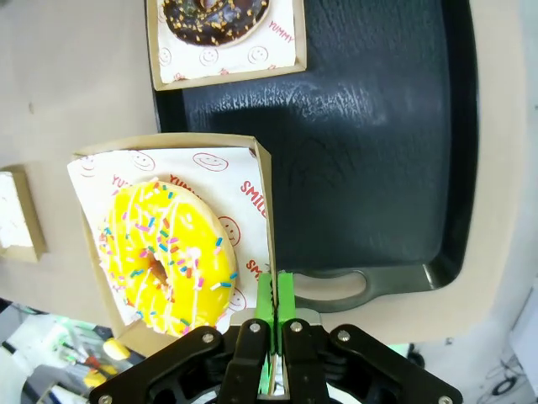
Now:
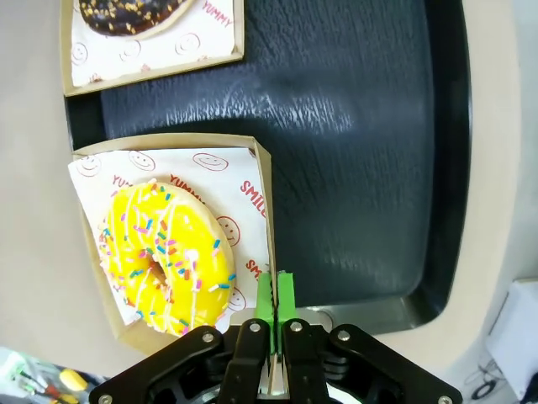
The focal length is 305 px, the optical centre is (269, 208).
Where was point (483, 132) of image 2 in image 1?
[492, 129]
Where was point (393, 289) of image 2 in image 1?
[417, 257]
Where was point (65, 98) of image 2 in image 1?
[155, 92]
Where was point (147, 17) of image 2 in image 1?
[229, 34]
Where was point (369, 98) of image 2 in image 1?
[399, 101]
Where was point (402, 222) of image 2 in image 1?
[424, 200]
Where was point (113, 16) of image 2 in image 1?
[200, 31]
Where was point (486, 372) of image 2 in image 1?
[507, 368]
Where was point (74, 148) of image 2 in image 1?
[161, 133]
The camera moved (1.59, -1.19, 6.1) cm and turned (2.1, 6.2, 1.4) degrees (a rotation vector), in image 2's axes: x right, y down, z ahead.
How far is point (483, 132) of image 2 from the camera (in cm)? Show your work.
Match in image 1: (492, 129)
Lens distortion: too large to triangulate
Estimated depth ≈ 20.2 cm
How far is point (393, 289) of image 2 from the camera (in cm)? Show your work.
Match in image 1: (417, 257)
Lens distortion: too large to triangulate
Estimated depth ≈ 24.7 cm
